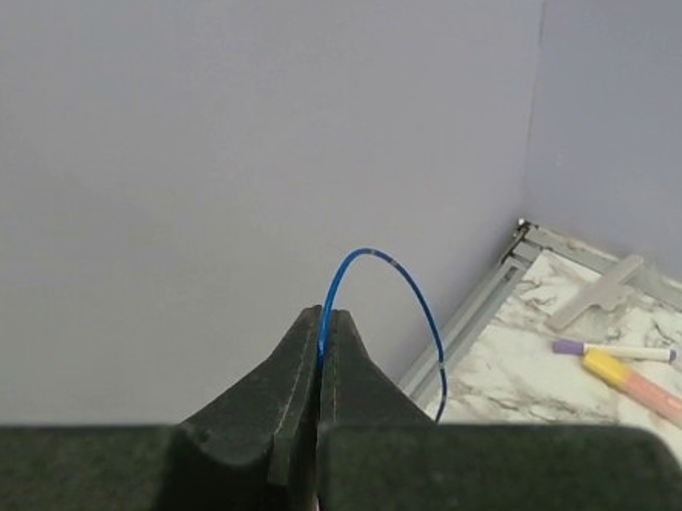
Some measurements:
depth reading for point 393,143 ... 463 millimeters
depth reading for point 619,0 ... 528 millimeters
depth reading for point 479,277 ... 760 millimeters
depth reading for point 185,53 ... 280 millimeters
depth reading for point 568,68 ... 605 millimeters
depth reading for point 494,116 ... 595 millimeters
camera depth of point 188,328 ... 366 millimeters
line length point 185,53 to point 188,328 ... 164 millimeters
